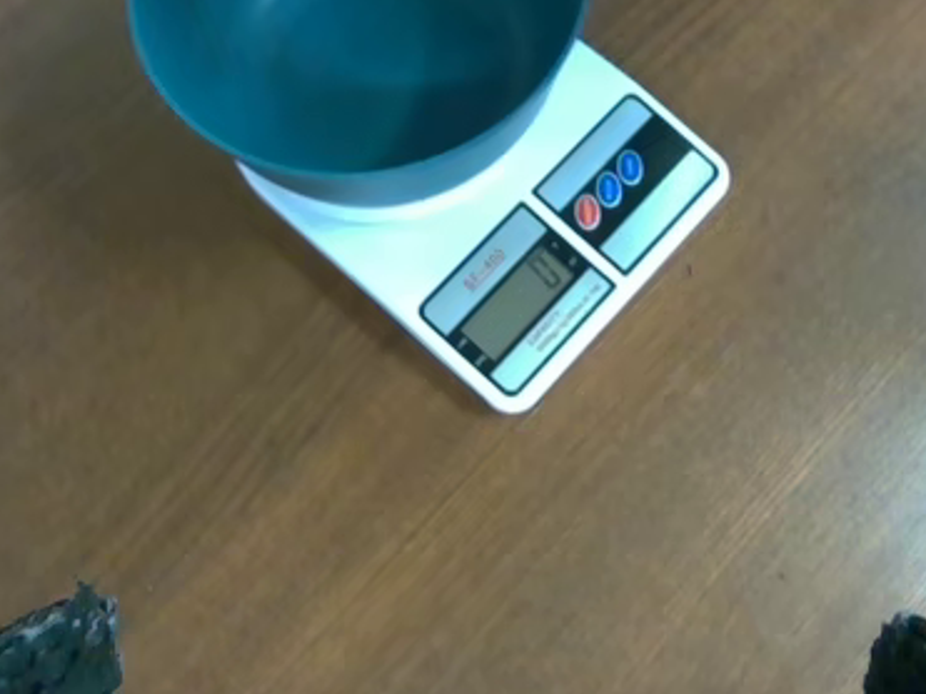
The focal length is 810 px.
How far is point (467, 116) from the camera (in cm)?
35.0
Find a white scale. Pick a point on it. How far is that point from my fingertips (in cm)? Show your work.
Where the fingertips would meet: pixel (497, 652), depth ≈ 9.5 cm
White scale: pixel (507, 263), depth ≈ 35.0 cm
Ahead = object depth − fingertip depth = 35.0 − 9.5 = 25.5 cm
Right of the fingertips ≈ 0.2 cm
Down from the fingertips ≈ -7.8 cm
Straight-line distance = √(ahead² + right² + down²) = √(25.5² + 0.2² + (-7.8)²) = 26.7 cm
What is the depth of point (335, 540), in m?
0.34
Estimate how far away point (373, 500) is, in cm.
34.6
